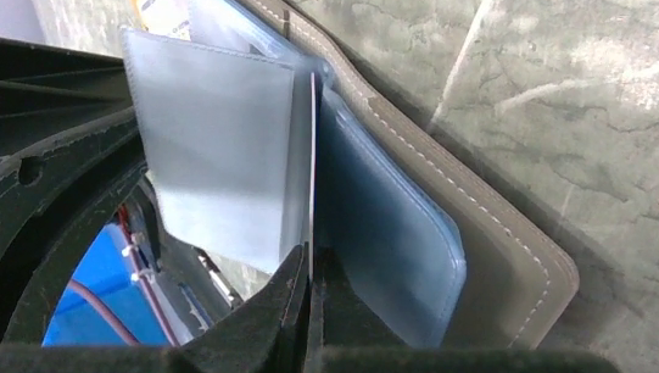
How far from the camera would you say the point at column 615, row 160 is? 8.4 centimeters
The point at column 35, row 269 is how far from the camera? 15.7 centimeters
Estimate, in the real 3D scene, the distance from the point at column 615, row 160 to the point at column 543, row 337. 4.4 centimeters
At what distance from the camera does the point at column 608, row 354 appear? 9.8 centimeters
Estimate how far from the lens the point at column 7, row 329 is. 14.5 centimeters
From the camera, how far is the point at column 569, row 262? 9.5 centimeters
